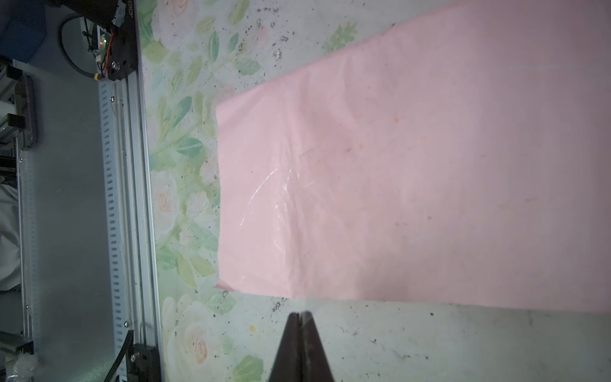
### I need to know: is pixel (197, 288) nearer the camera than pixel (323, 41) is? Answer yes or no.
No.

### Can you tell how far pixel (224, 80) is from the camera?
26.5 cm.

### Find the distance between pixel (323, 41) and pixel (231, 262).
21.1 cm.

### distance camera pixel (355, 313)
19.8 cm.

